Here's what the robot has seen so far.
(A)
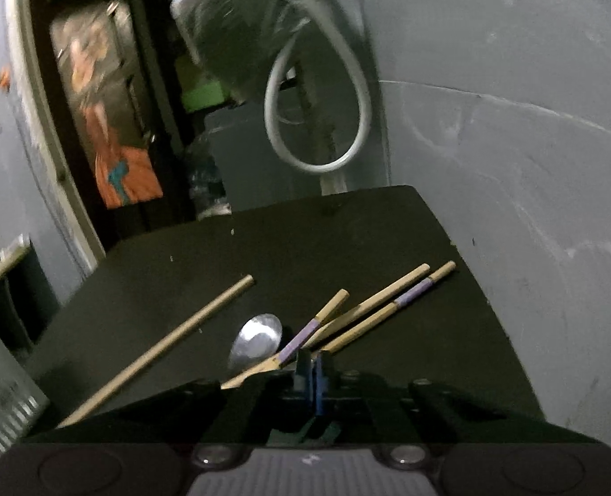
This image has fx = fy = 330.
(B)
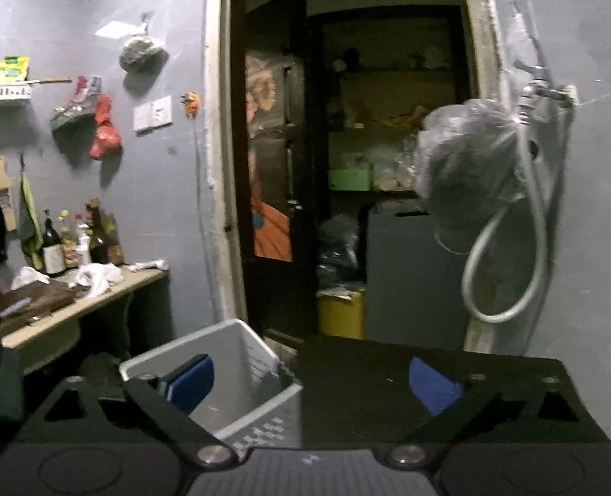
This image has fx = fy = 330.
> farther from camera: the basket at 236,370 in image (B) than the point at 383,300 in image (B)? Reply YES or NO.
NO
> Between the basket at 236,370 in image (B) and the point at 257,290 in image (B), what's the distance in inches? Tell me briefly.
Roughly 31.9 inches in a straight line.
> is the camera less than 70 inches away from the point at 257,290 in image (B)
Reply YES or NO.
YES
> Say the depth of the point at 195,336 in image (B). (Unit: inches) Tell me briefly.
Somewhere near 10.2 inches.
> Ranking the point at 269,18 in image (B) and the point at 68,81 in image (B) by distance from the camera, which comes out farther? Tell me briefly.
Farther: the point at 269,18 in image (B)
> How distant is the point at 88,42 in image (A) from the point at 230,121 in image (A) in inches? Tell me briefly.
Around 45.4 inches.
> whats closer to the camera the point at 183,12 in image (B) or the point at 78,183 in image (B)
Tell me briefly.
Going with the point at 183,12 in image (B).
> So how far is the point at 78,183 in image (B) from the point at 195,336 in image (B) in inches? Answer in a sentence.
It comes to 49.2 inches.
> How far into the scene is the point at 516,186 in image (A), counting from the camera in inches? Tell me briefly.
Somewhere near 5.9 inches.
